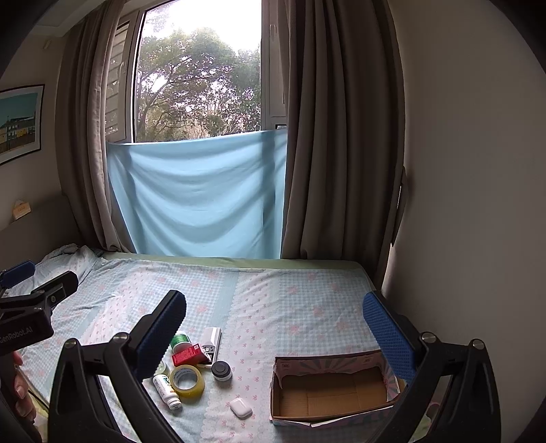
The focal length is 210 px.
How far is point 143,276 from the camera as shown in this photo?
89.5 cm

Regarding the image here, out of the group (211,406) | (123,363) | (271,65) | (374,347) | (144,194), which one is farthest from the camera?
(144,194)

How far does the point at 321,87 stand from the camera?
700 mm

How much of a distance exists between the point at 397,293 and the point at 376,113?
0.86 meters

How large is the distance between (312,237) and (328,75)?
77.3 cm

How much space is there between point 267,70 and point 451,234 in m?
1.13

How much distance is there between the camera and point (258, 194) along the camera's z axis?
115.5 centimetres

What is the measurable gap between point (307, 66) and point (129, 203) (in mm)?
1348

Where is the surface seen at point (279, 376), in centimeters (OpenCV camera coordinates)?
(1.7, 38.2, 46.2)

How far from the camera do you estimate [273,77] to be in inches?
34.51

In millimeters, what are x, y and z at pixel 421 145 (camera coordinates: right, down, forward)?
(605, -358, 642)

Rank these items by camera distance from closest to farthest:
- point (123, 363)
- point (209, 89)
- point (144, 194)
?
point (123, 363), point (209, 89), point (144, 194)

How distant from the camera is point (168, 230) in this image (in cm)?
126.4

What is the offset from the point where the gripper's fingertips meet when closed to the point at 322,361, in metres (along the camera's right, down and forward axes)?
(0.126, 0.298, 0.331)

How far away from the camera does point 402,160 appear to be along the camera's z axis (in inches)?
29.72

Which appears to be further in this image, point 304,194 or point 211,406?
point 304,194

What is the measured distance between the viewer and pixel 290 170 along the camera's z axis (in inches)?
35.80

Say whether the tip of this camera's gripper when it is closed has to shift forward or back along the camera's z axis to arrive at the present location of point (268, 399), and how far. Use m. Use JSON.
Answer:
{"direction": "forward", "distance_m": 0.300}

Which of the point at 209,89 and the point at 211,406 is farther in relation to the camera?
the point at 209,89

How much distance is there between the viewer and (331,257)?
1.08m

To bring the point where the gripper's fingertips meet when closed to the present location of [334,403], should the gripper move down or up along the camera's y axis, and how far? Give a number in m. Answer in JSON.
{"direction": "down", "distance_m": 0.415}

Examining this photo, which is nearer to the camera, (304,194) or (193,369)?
(193,369)

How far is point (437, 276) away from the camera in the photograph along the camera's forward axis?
0.58 metres

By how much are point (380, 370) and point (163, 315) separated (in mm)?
636

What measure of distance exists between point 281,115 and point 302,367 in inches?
43.15

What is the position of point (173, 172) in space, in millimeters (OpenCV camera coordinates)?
(-594, -359, 1113)

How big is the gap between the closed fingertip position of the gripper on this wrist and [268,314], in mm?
650
